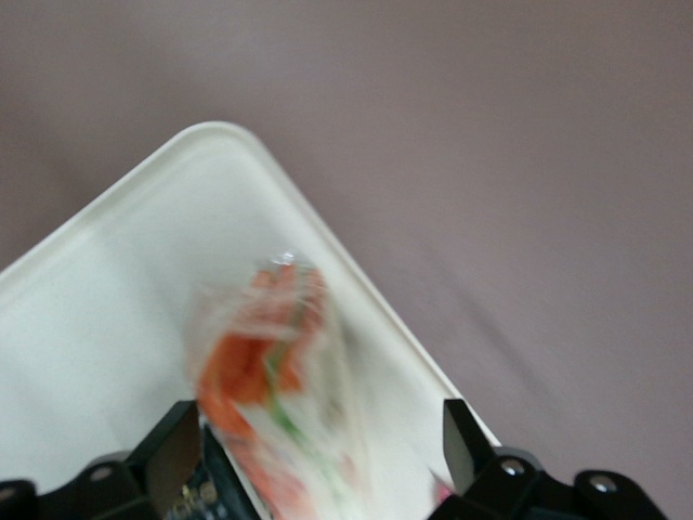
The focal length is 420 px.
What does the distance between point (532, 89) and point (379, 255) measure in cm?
13.9

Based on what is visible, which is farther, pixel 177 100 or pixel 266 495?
pixel 177 100

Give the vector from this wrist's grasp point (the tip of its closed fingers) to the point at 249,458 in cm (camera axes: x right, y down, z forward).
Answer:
(-3.9, 4.2, 4.4)

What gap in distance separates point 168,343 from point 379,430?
0.134 metres

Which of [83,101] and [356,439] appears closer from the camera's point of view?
[356,439]

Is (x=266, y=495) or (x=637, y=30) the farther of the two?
(x=637, y=30)

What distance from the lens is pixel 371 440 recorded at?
0.240 m

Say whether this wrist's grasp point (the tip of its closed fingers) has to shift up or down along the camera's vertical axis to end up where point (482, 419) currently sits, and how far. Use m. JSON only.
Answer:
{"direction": "down", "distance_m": 0.039}

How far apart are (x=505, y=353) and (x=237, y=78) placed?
9.21 inches

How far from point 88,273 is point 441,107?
0.238 metres

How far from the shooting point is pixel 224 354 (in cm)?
18.7

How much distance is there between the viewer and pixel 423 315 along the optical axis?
247 mm

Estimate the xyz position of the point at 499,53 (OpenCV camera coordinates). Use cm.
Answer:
(9.2, -12.9, 25.7)

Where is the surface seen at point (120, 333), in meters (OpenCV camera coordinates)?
(-0.138, 0.043, 0.248)

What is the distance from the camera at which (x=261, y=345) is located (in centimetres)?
18.8

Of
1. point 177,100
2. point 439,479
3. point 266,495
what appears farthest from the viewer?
point 177,100

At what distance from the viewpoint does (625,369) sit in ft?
0.795

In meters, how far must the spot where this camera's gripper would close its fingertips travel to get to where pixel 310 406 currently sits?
0.043

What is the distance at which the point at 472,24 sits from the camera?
10.20 inches

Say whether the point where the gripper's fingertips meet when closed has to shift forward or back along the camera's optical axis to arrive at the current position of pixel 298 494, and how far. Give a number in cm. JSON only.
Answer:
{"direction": "forward", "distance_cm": 5.2}

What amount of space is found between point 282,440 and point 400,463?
8.3 centimetres

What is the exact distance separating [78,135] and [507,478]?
0.293 meters

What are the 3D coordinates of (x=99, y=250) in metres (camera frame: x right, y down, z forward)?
(-0.153, -0.006, 0.252)

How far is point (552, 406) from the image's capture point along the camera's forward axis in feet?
0.793

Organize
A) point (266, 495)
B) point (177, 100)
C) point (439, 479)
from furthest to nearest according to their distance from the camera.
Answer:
point (177, 100) → point (439, 479) → point (266, 495)

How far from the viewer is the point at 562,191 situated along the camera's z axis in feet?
0.822

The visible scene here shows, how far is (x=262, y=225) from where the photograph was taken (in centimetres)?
25.1
